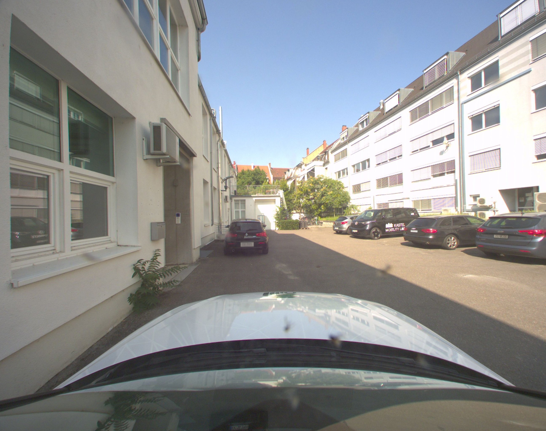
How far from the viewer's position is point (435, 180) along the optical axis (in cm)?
1883

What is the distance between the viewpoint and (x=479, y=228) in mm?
6845

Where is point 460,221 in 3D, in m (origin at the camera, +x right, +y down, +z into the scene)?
(8.10, 0.31, 9.03)

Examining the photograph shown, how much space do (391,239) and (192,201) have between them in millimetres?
11166

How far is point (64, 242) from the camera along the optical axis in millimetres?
2417

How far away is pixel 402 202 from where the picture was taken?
22.4 metres

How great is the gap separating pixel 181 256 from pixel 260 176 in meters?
49.6

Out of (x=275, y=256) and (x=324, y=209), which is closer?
(x=275, y=256)

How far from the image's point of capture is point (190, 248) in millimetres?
6494

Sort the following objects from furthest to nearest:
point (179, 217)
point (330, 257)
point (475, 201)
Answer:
point (475, 201), point (330, 257), point (179, 217)

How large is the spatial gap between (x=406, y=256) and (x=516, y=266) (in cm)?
258

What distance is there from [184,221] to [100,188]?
3.23 meters

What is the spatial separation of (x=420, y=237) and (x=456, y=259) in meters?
2.23

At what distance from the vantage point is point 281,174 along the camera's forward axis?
70.2 metres

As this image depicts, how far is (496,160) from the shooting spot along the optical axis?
1450cm

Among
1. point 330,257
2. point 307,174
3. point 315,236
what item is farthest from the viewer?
point 307,174

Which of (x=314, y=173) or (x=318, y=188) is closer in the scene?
(x=318, y=188)

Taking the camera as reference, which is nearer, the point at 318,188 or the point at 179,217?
the point at 179,217

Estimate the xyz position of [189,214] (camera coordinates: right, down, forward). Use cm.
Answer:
(-281, 1, 655)

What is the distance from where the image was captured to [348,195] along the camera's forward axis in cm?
3151

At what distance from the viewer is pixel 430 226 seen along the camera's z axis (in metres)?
8.58

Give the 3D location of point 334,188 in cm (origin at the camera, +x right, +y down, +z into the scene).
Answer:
(862, -383, 3040)

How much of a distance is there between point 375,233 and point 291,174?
43651 millimetres
